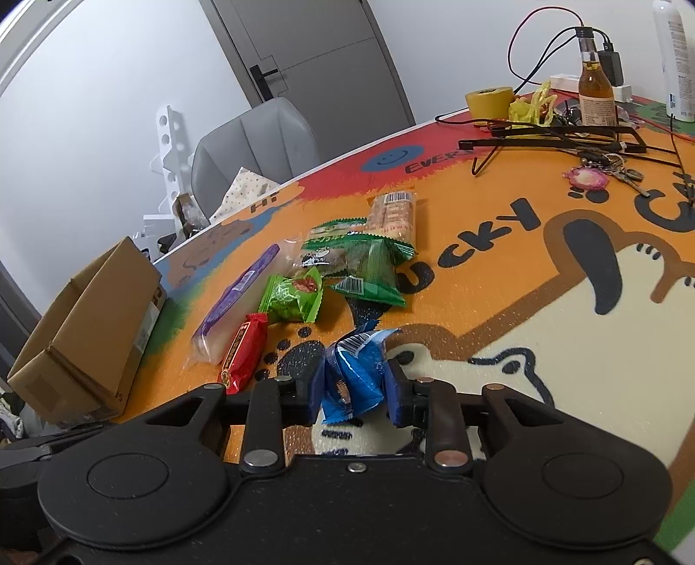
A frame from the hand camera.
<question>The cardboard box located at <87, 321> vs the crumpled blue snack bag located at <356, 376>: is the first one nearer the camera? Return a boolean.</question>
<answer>False</answer>
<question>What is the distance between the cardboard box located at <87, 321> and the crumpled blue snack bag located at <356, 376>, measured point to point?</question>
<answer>10.6 inches</answer>
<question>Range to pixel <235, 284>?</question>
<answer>10.2 inches</answer>
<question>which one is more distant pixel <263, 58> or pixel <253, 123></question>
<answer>Pixel <263, 58></answer>
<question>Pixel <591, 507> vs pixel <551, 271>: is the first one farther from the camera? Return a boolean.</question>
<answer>False</answer>
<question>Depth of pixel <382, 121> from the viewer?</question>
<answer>73.2 inches</answer>
